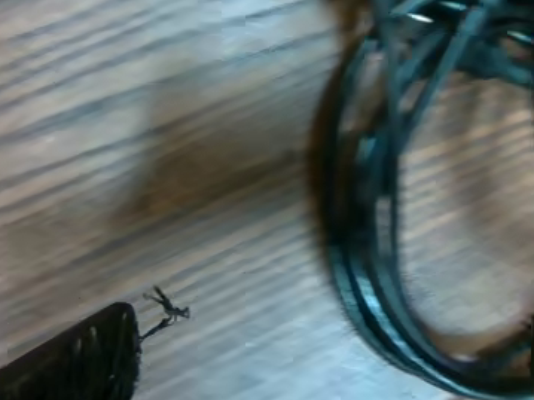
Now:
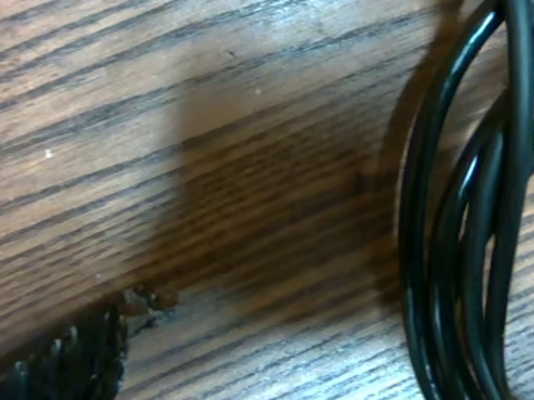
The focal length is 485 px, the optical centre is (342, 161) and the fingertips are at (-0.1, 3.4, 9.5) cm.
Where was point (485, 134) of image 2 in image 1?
[375, 122]
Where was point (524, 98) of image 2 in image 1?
[393, 101]
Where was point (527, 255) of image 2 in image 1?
[417, 210]
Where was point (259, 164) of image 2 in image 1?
[212, 144]
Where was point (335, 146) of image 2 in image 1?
[270, 129]
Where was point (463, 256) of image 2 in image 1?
[365, 213]
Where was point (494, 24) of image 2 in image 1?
[377, 45]
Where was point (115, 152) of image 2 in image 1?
[101, 136]
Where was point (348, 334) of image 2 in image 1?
[285, 273]
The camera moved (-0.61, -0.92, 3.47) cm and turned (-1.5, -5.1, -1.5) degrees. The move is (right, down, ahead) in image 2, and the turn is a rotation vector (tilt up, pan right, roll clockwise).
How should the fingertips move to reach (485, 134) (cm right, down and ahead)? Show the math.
Same point in image 1: (375, 122)
Lens distortion: small
Corrected for the turn = (375, 122) rotated by (1.5, 5.1, 1.5) degrees = (420, 110)
Shift in x = 420 - 485 = -65 px
Pixels from centre = 420 - 342 = 78 px
Depth = (focal length * move right - pixels from centre * move ahead) / shift = (485 * (-0.61) - 78 * 3.47) / (-65) = (-295.85 - 270.66) / (-65) = -566.51 / (-65) = 8.7 cm
Right of the camera = (x - centre x) * depth / focal length = (485 - 342) * 8.7 / 485 = 2.6 cm
Down from the camera = (y - centre y) * depth / focal length = (134 - 161) * 8.7 / 485 = -0.5 cm
Offset = (right, down, depth) - fingertips = (2.6, -0.5, 8.7) - (-0.1, 3.4, 9.5) = (2.7, -3.9, -0.8) cm
Between the fingers? no
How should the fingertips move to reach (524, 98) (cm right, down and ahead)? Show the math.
Same point in image 1: (393, 101)
Lens distortion: small
Corrected for the turn = (393, 101) rotated by (1.5, 5.1, 1.5) degrees = (439, 89)
Shift in x = 439 - 524 = -85 px
Pixels from centre = 439 - 342 = 97 px
Depth = (focal length * move right - pixels from centre * move ahead) / shift = (485 * (-0.61) - 97 * 3.47) / (-85) = (-295.85 - 336.59) / (-85) = -632.44 / (-85) = 7.4 cm
Right of the camera = (x - centre x) * depth / focal length = (524 - 342) * 7.4 / 485 = 2.8 cm
Down from the camera = (y - centre y) * depth / focal length = (98 - 161) * 7.4 / 485 = -1.0 cm
Offset = (right, down, depth) - fingertips = (2.8, -1.0, 7.4) - (-0.1, 3.4, 9.5) = (2.9, -4.4, -2.1) cm
Between the fingers? no
